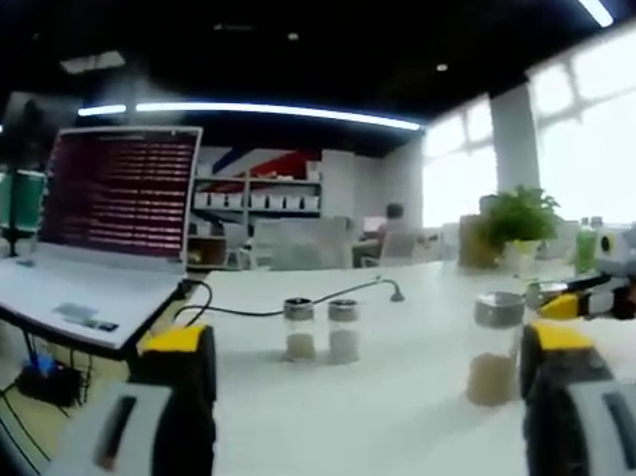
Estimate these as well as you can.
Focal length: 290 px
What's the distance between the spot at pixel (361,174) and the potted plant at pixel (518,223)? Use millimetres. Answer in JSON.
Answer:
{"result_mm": 4935}
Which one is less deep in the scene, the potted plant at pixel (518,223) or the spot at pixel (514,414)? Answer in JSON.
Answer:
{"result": "spot at pixel (514,414)"}
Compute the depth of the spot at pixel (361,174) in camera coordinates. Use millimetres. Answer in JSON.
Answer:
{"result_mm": 5658}
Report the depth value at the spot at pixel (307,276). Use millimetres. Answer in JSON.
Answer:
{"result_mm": 1118}
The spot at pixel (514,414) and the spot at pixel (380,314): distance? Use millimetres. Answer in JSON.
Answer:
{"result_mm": 424}
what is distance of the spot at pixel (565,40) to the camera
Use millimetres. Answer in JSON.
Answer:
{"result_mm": 1344}
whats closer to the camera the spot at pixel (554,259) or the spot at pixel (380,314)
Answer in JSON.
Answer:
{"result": "spot at pixel (380,314)"}
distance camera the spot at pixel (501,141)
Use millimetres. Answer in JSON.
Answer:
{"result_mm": 2597}
